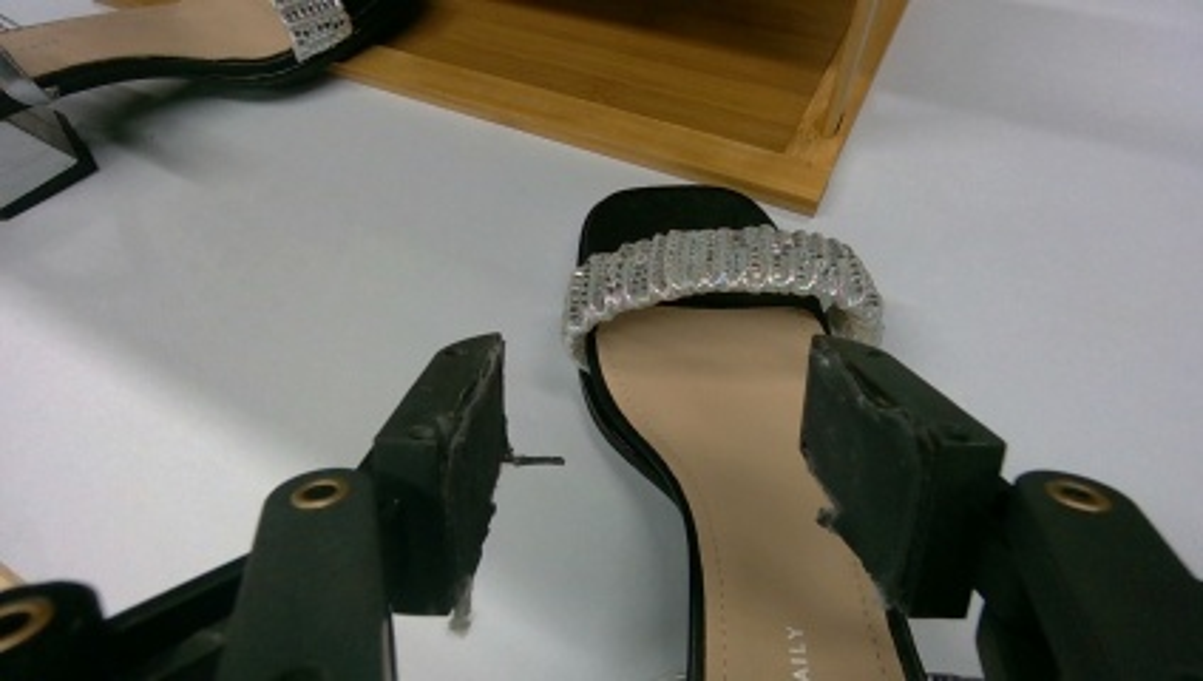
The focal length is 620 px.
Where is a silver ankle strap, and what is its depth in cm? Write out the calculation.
Location: (679, 265)
Edges: (565, 304), (868, 278)
Size in the image = sqrt((868 - 565)**2 + (304 - 278)**2) = 304 px
Physical size ~ 9.2 cm
Distance from the camera = focal length * physical size / size in the image = 620 * 9.2 / 304 = 18.8 cm
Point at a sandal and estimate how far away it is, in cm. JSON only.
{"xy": [673, 401], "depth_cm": 19.7}
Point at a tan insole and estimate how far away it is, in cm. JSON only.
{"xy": [705, 367], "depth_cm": 20.3}
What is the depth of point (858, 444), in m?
0.083
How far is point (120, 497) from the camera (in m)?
0.217
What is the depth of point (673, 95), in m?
0.286
